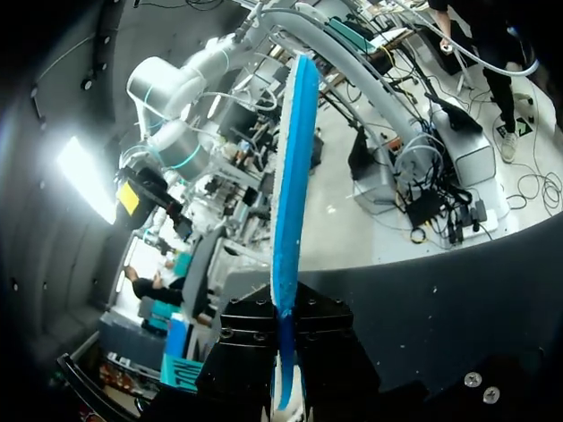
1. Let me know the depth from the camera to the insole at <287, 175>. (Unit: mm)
Somewhere near 64 mm.
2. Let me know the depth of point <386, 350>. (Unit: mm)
Somewhere near 139 mm.
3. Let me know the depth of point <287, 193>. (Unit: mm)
Somewhere near 66 mm.
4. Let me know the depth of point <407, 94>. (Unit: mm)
Somewhere near 1157 mm.
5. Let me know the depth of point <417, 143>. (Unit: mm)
Somewhere near 650 mm.
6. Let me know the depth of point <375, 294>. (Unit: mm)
Somewhere near 194 mm.
